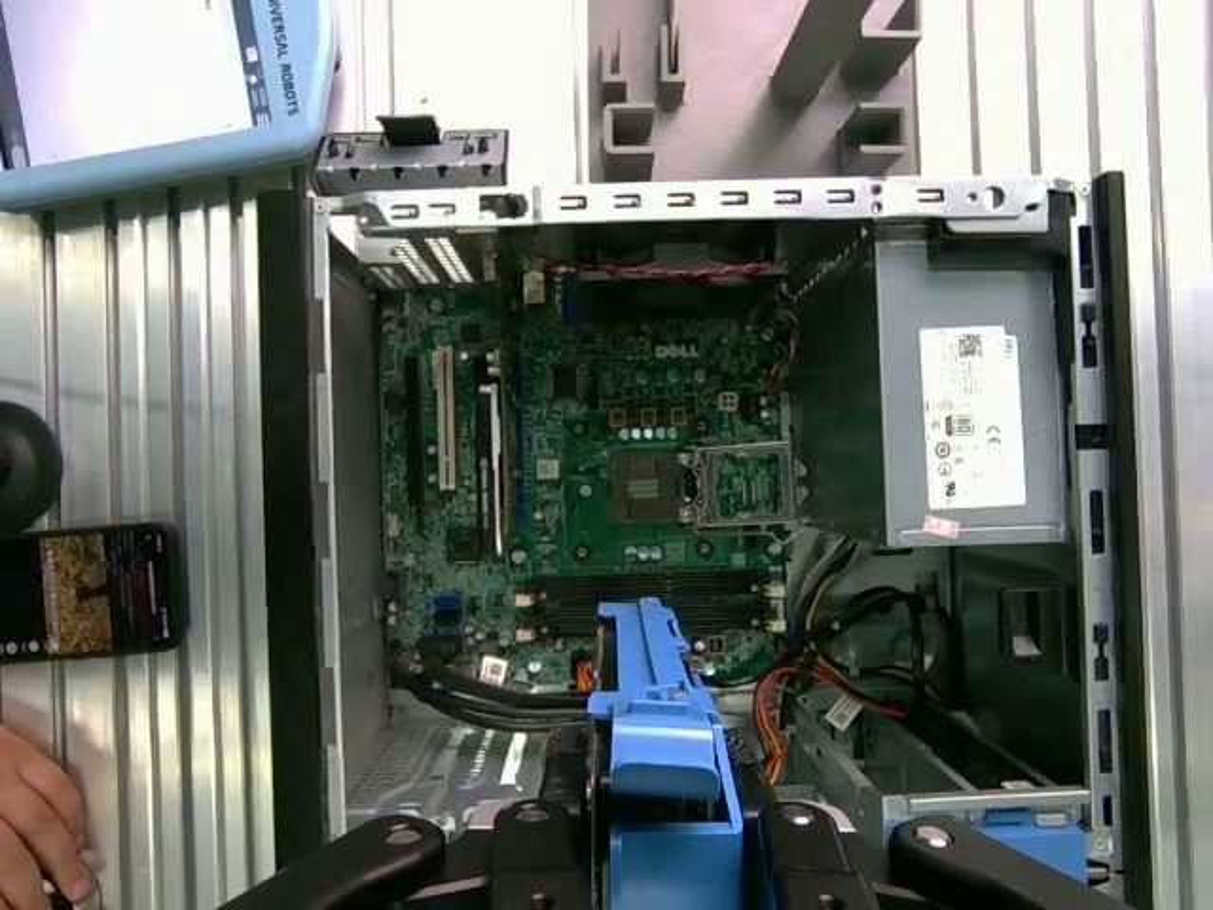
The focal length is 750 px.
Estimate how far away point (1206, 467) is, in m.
0.479
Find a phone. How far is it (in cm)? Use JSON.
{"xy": [90, 592], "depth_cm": 45.6}
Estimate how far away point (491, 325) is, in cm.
45.8
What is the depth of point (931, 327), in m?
0.322
